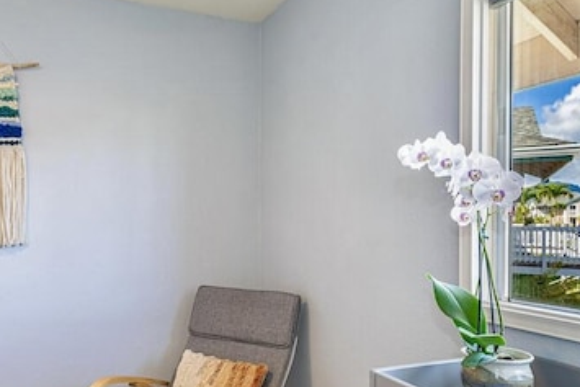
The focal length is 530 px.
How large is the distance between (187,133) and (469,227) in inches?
65.3

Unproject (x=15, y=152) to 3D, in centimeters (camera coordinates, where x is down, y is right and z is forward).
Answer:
(-19, -125, 232)

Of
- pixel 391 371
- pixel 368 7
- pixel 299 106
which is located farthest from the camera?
pixel 299 106

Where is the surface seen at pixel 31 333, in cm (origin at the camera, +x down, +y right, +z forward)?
(65, -120, 233)

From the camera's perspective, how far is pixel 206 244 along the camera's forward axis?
2746mm

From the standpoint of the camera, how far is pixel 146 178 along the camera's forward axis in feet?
8.62

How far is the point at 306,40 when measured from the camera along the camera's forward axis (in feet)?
8.10

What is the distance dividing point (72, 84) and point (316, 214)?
1325mm

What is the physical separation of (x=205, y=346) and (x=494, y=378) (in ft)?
5.33

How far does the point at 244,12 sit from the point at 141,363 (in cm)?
187

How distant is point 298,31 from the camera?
8.35 ft

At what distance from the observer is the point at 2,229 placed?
228 cm

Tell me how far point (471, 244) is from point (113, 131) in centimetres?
180

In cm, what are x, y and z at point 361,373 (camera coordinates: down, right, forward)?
(68, 27, 198)

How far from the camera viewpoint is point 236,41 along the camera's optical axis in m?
2.89

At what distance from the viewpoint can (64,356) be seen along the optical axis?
2.38m

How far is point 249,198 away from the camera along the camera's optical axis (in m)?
2.86

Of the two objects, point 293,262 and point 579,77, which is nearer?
point 579,77

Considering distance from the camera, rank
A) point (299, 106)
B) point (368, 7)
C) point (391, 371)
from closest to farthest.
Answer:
point (391, 371), point (368, 7), point (299, 106)

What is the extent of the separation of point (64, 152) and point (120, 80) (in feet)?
1.49

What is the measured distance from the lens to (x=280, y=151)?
269 centimetres

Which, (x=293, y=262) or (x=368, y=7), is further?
(x=293, y=262)

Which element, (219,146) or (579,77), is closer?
(579,77)
